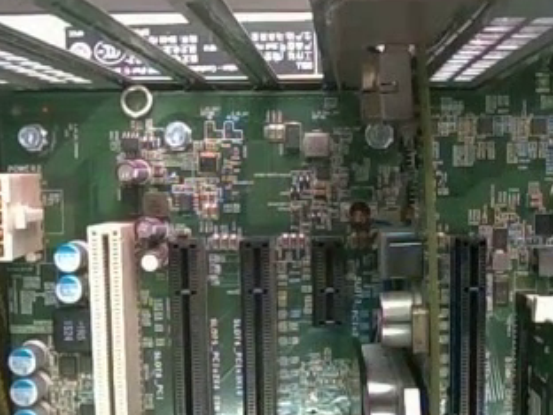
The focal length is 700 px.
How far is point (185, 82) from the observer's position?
7.93 inches

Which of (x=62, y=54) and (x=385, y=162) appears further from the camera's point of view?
(x=385, y=162)

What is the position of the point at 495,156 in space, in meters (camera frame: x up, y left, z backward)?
(0.015, -0.064, -0.200)

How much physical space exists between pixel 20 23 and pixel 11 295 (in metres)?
0.108

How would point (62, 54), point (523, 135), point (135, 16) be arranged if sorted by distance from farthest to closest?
point (523, 135)
point (62, 54)
point (135, 16)

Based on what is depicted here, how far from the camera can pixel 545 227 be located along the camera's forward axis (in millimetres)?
198

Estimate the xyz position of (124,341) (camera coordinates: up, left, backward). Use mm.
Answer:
(-38, 42, -201)

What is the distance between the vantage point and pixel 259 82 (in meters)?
0.197

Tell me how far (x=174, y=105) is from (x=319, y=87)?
42mm

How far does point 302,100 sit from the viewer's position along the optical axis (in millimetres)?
204

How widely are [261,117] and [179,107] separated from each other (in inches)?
0.93

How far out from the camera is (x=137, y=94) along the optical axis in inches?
8.21

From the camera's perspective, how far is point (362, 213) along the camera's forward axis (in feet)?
0.664

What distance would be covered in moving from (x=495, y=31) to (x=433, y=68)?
0.047 meters

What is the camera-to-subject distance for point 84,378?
213 millimetres

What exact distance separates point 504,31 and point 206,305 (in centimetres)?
12.4

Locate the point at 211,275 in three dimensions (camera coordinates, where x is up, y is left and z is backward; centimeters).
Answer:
(-2.0, 1.9, -20.8)

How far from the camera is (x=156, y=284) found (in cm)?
20.9

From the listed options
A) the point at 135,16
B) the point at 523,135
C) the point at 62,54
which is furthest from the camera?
the point at 523,135

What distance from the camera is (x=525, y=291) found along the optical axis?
200mm

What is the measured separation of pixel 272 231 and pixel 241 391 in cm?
4.9

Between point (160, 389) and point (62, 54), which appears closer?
point (62, 54)

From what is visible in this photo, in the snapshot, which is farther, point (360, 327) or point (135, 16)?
point (360, 327)
